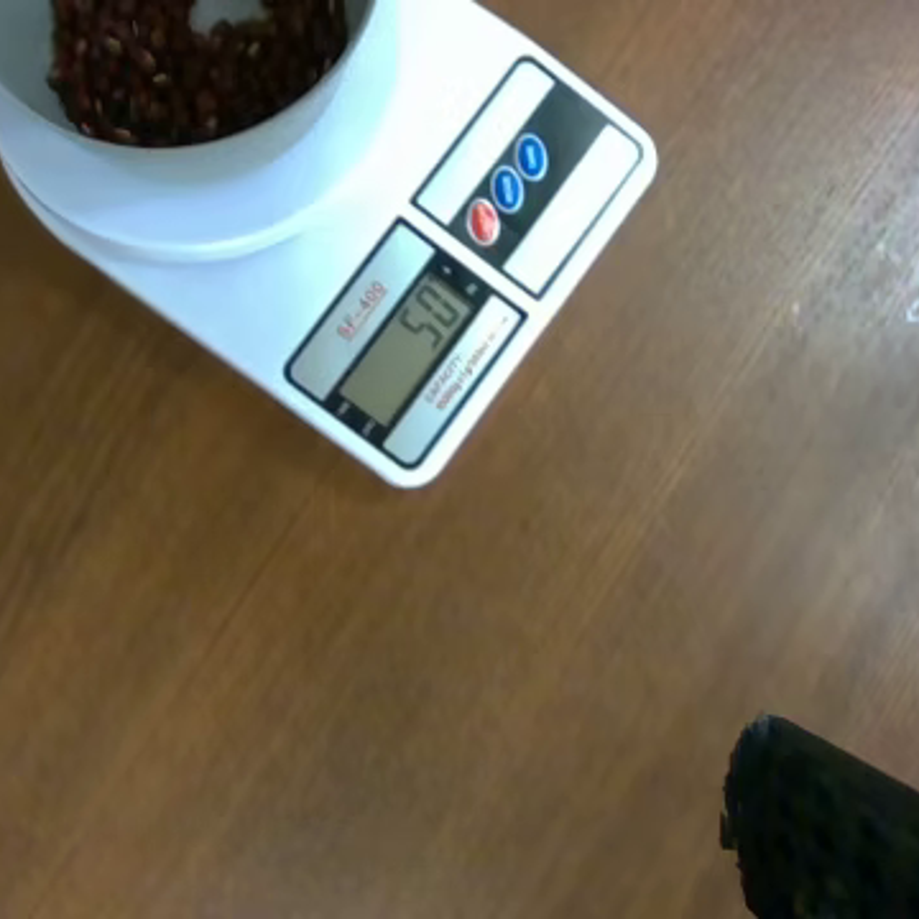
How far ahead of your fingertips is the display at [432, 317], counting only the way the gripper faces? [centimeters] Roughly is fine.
Roughly 20 cm.

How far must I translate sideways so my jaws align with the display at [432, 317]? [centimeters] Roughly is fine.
Right: 3 cm.

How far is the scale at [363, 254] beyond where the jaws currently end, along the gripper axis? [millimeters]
Roughly 212 mm.

